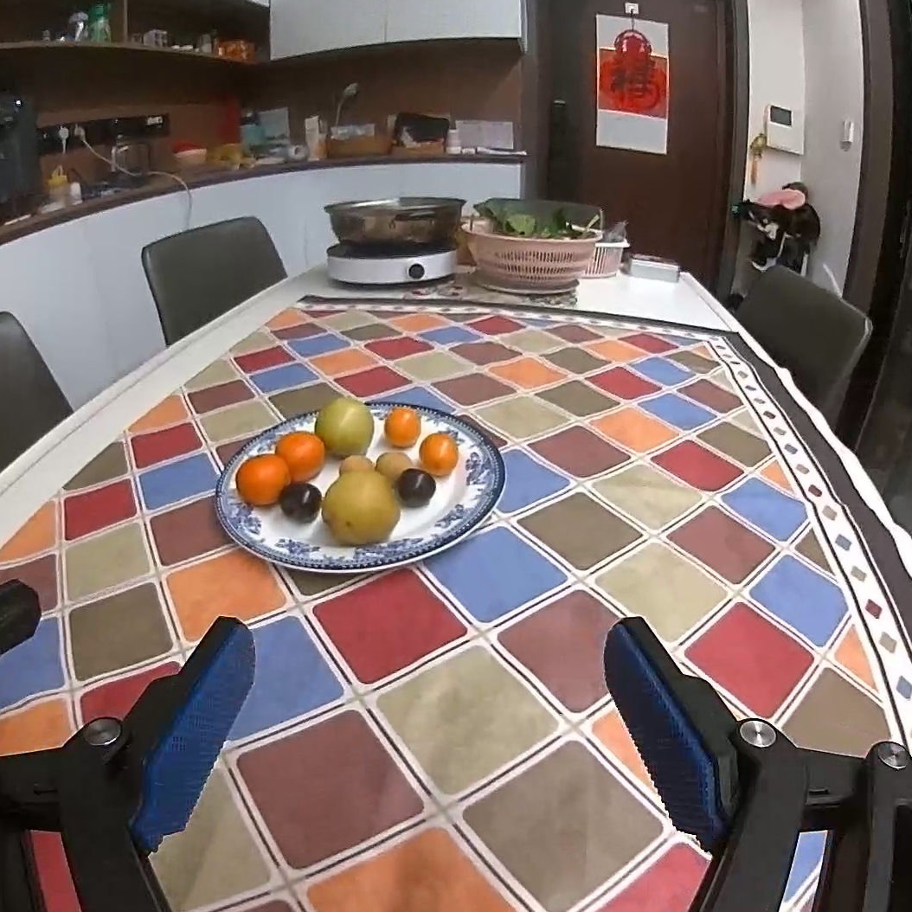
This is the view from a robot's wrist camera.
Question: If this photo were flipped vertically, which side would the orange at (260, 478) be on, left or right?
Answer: left

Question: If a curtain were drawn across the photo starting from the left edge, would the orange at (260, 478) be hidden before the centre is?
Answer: yes

